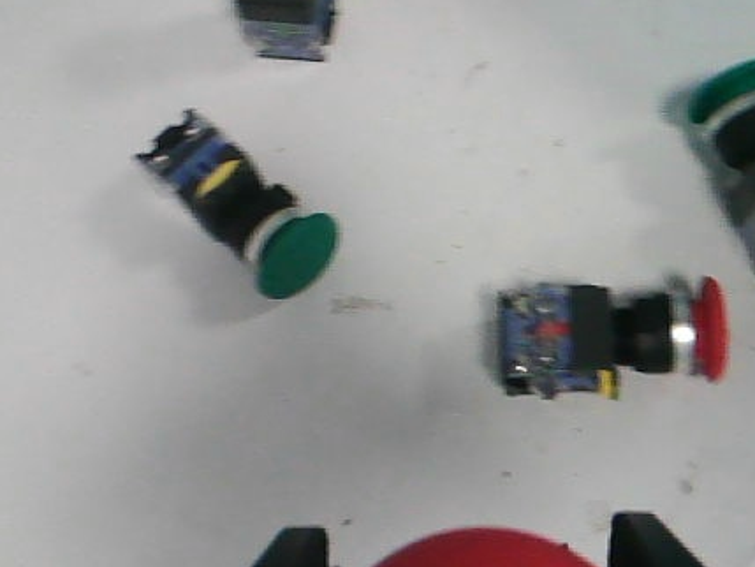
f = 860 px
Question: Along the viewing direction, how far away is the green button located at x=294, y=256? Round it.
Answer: 32 centimetres

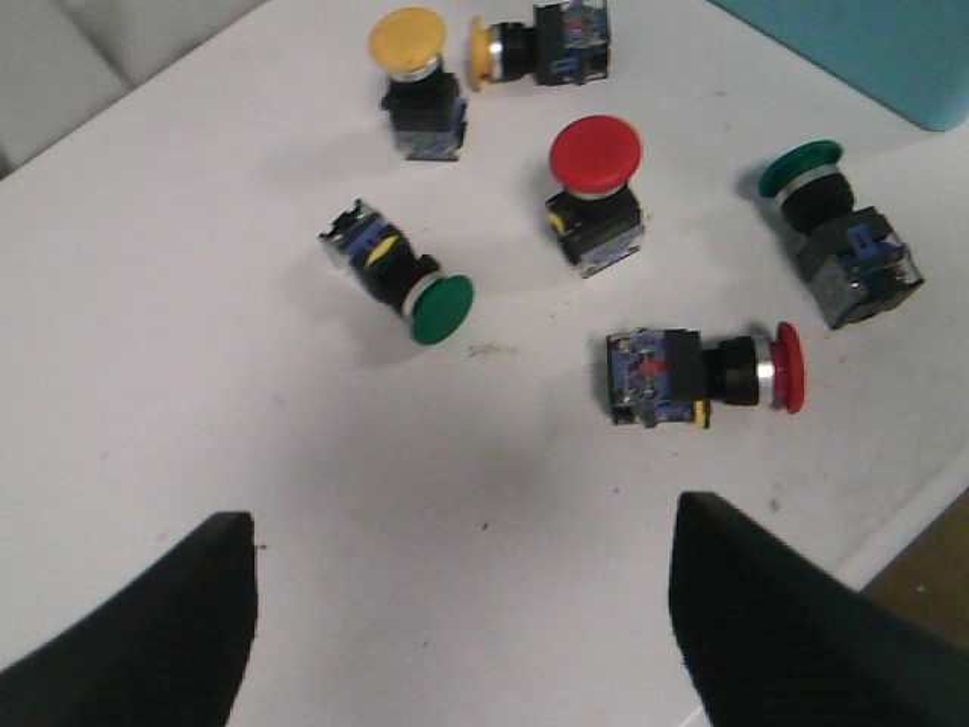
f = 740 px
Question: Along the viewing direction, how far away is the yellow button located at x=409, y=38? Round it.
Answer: 35 centimetres

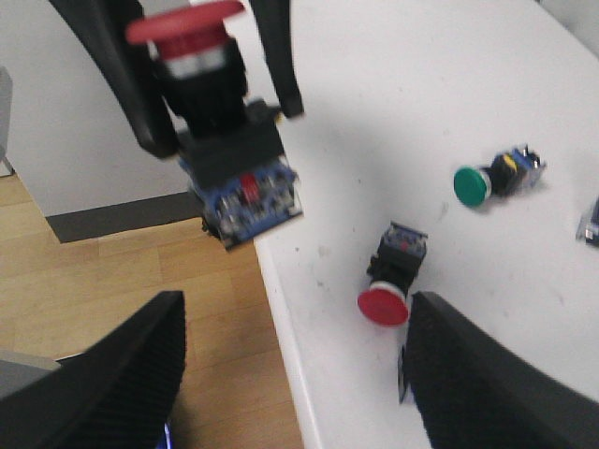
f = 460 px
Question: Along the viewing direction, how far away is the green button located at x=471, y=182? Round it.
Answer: 42 centimetres

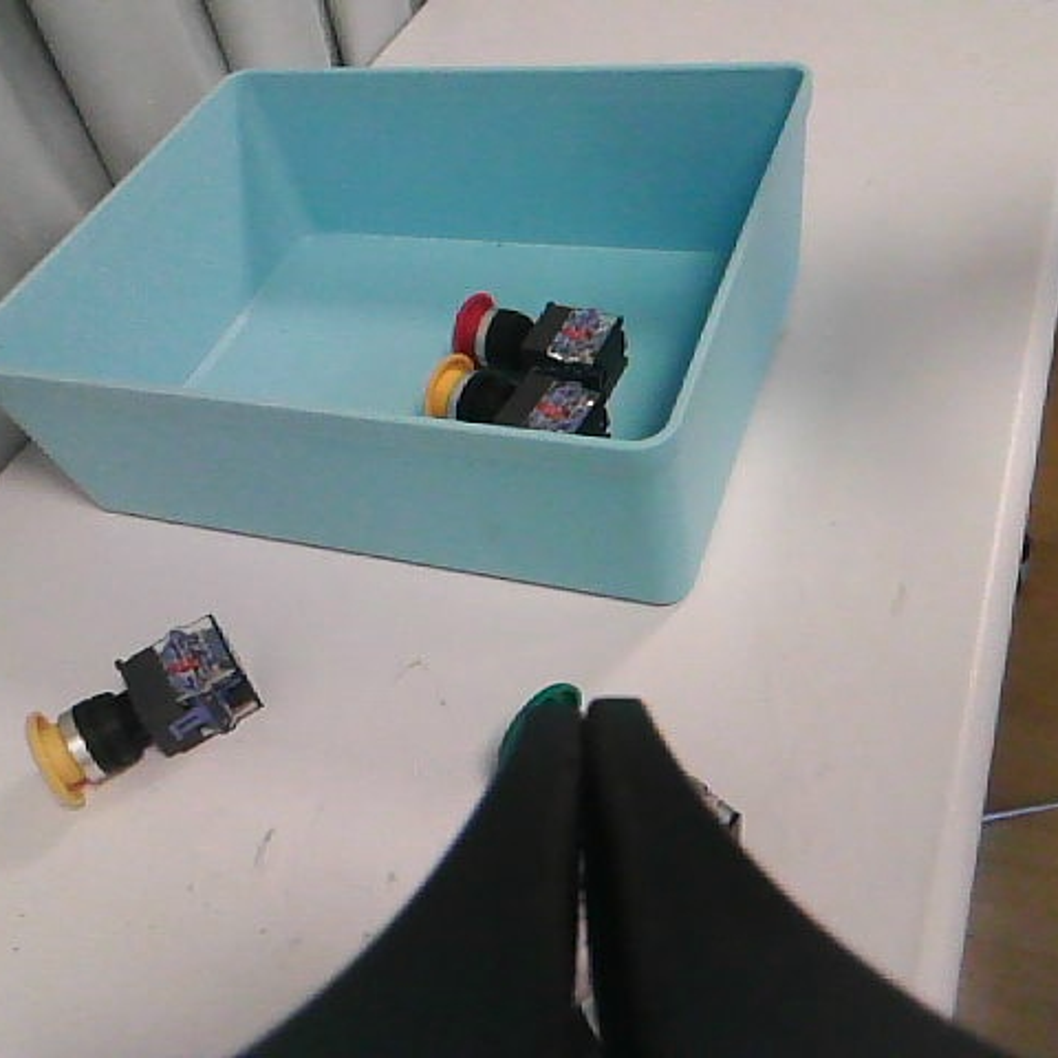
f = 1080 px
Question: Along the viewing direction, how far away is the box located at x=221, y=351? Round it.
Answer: 57 centimetres

